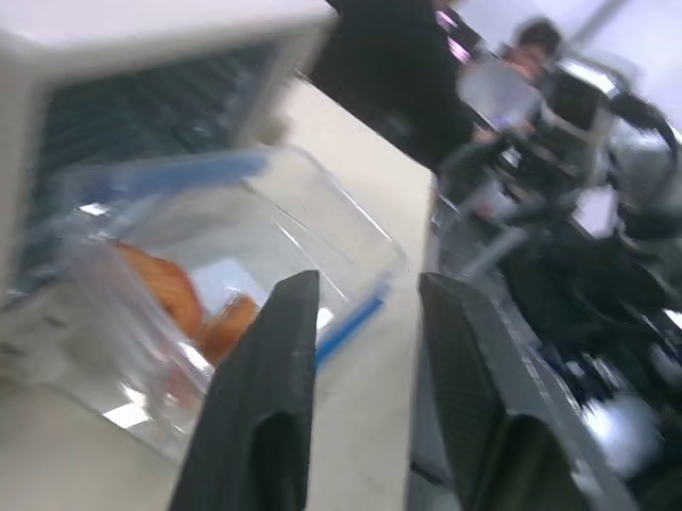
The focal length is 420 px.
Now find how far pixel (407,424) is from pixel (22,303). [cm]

27.3 cm.

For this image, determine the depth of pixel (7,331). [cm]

19.1 cm.

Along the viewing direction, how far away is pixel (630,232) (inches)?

15.4 in.

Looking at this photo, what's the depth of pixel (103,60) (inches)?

5.2 in.

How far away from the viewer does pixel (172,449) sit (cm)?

23.1 cm.

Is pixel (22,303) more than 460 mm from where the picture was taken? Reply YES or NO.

NO.

